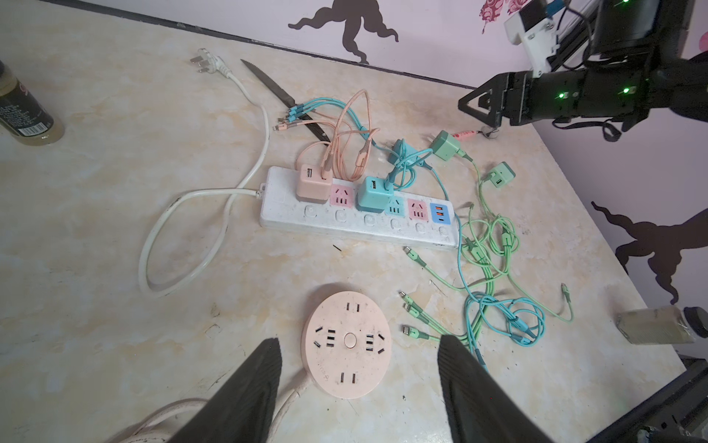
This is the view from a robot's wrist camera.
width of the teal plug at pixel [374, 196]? 4.5 centimeters.
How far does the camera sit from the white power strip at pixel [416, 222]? 38.0 centimeters.
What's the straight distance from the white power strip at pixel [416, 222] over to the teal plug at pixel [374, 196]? 9.6 centimeters.
